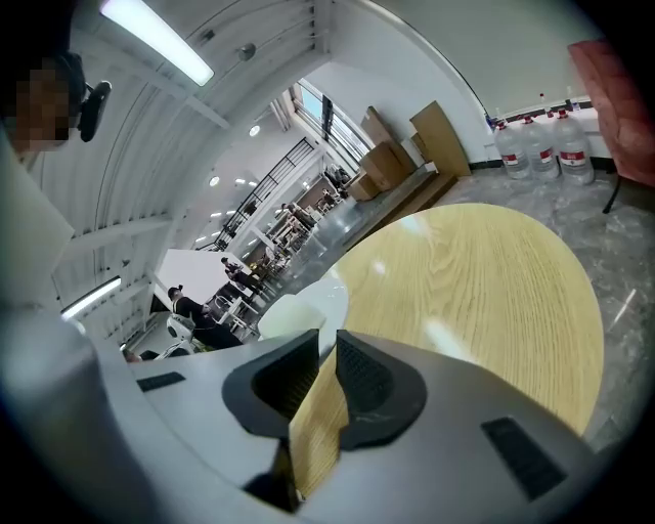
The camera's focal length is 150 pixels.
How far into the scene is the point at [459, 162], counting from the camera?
Around 1428 mm.
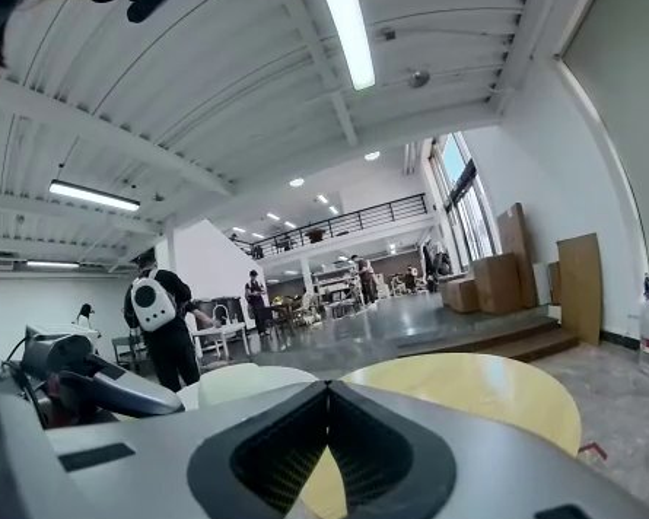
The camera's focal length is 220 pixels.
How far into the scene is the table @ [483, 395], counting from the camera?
Around 339 mm.
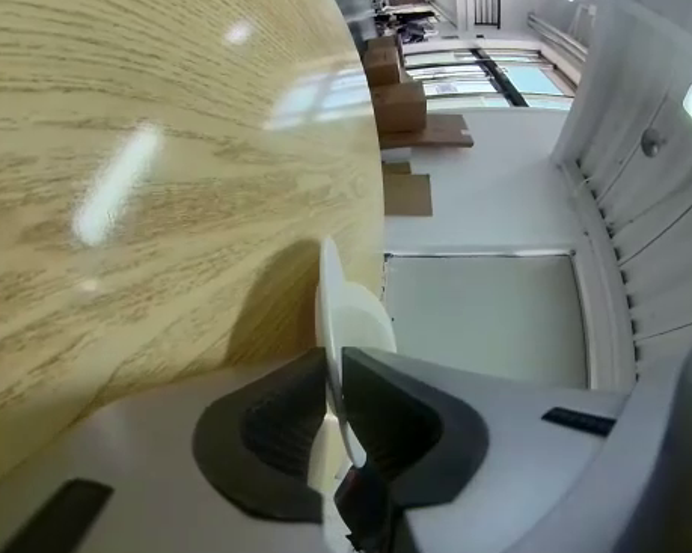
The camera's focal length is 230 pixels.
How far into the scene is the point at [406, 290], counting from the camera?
Around 2260 mm.
